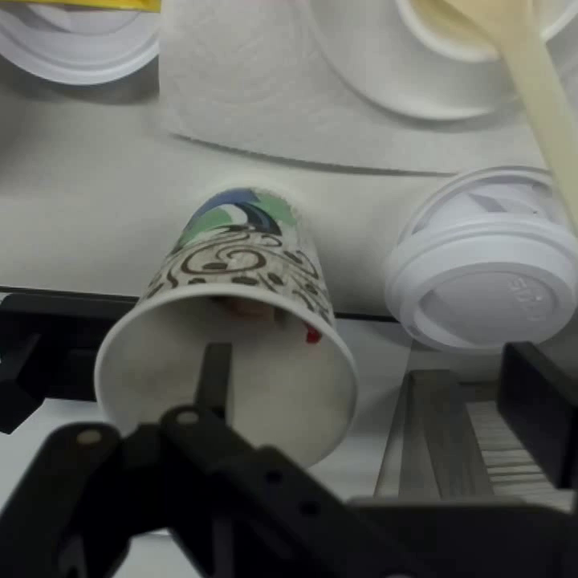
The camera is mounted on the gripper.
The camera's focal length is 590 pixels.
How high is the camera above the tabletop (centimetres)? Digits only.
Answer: 25.8
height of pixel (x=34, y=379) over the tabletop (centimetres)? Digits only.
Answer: 4.2
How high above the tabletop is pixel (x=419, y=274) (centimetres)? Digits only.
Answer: 3.0
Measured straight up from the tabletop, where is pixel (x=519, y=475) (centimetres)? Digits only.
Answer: 6.7
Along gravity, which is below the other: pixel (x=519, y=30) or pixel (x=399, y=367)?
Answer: pixel (x=399, y=367)
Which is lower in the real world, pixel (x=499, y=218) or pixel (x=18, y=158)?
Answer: pixel (x=18, y=158)
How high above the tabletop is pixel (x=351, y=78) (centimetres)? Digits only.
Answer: 1.6
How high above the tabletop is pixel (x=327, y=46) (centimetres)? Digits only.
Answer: 1.7
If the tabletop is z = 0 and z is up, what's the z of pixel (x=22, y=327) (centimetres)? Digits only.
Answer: 1.7
